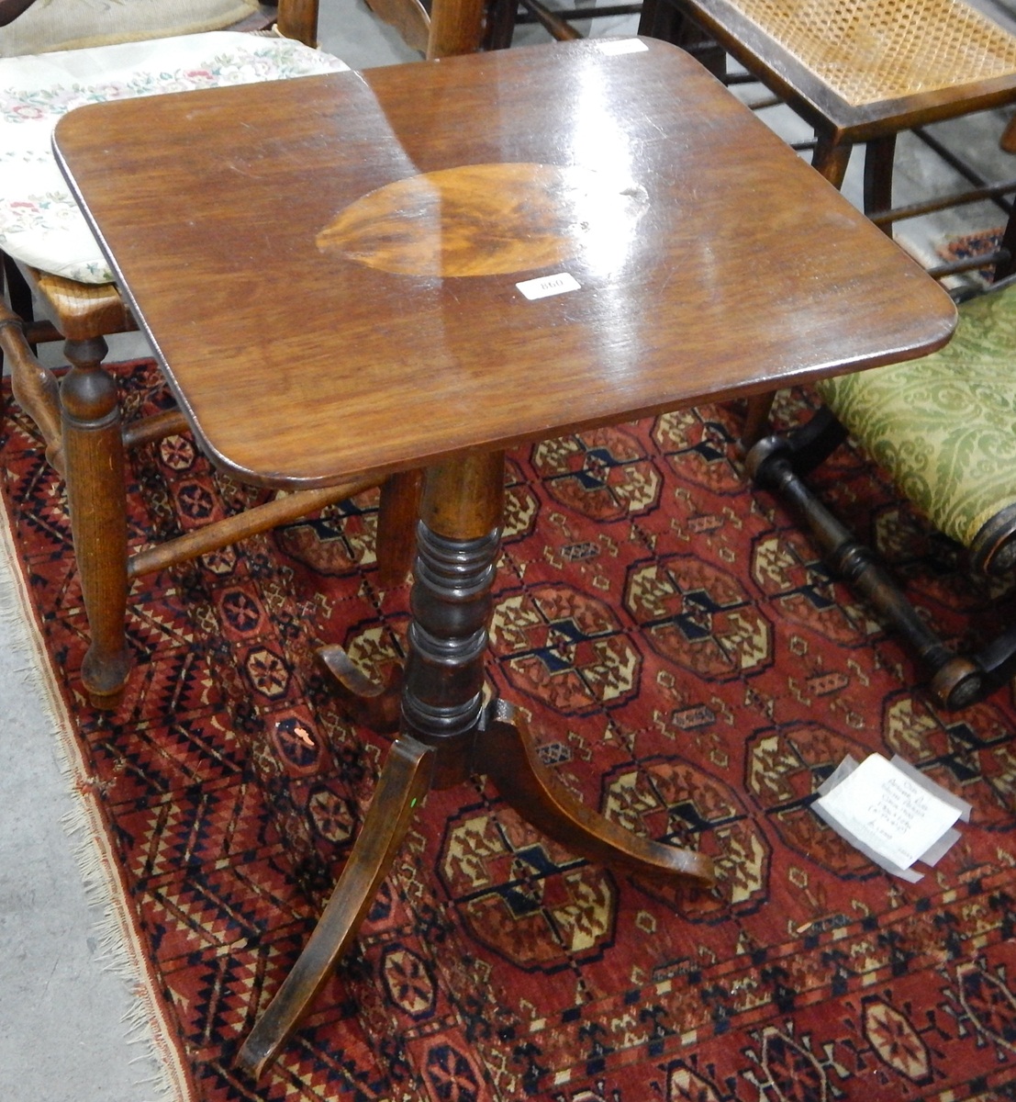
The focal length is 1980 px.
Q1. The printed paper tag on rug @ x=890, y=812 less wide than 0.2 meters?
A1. yes

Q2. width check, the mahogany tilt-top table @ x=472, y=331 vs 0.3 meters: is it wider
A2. yes

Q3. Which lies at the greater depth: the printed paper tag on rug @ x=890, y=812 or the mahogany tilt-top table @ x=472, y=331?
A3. That would be the printed paper tag on rug.

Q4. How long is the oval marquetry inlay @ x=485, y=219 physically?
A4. 0.23 meters.

